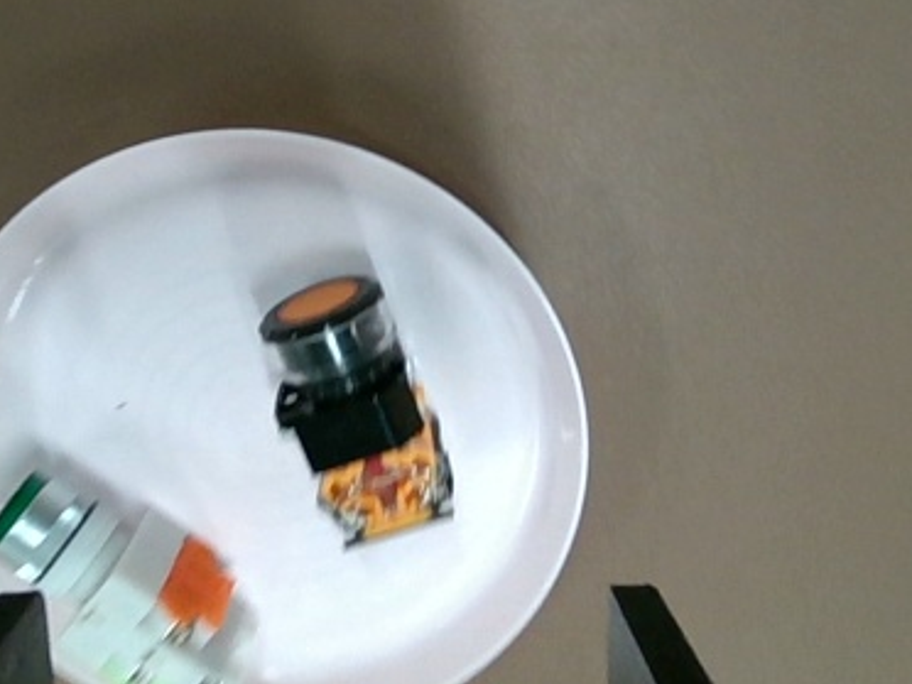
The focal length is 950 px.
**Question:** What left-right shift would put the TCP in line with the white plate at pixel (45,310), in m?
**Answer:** Left: 0.085 m

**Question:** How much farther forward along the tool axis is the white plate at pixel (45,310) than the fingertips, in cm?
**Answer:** 10.6 cm

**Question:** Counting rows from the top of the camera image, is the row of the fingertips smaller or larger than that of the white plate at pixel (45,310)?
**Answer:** Larger

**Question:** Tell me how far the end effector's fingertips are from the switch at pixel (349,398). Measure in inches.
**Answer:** 3.4 in

